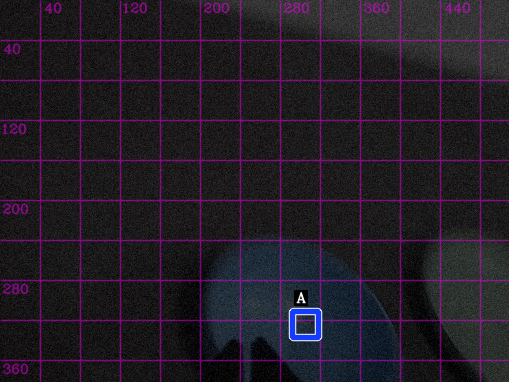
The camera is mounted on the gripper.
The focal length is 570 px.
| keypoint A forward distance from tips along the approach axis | 26.0cm |
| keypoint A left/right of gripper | right |
